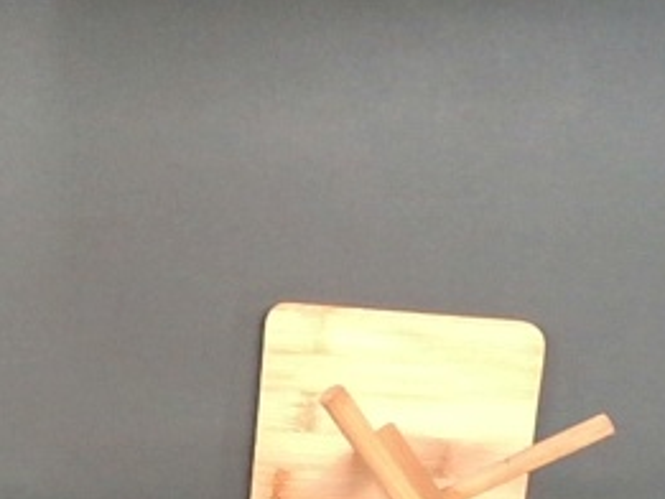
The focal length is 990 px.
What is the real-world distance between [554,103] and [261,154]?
0.556ft

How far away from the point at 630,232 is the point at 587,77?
9.2 centimetres

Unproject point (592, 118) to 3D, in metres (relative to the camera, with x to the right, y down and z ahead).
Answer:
(0.146, -0.073, 0.598)

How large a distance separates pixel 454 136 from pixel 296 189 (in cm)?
9.5

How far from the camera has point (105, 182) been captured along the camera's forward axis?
22.51 inches

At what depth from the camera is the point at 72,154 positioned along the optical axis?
570 millimetres

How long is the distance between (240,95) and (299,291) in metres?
0.118

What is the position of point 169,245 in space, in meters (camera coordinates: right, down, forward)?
(-0.096, -0.002, 0.576)

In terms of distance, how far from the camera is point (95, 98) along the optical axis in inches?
22.45

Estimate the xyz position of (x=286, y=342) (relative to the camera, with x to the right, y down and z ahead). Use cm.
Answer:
(-2.7, 5.4, 57.2)

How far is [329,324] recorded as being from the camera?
1.882ft

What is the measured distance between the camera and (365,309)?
22.71 inches

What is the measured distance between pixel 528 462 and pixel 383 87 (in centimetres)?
24.4

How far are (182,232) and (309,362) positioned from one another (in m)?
0.106

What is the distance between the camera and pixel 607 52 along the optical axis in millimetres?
598

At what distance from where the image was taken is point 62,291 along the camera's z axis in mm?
570

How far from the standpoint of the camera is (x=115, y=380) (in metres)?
0.574

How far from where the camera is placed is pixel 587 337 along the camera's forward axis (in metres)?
0.600
